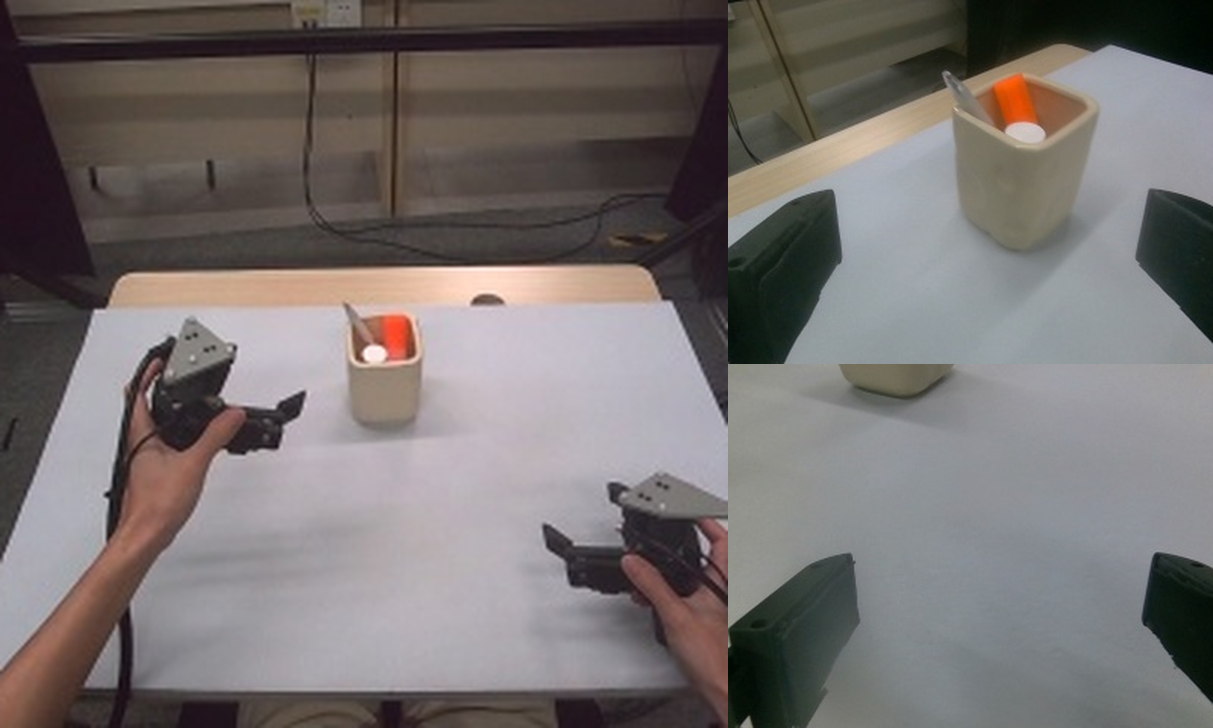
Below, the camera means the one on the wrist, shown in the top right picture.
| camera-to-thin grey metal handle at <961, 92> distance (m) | 0.2 |
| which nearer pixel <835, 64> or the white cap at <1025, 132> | white cap at <1025, 132> |
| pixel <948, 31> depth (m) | 1.7 |
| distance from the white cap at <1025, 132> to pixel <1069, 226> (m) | 0.1 |
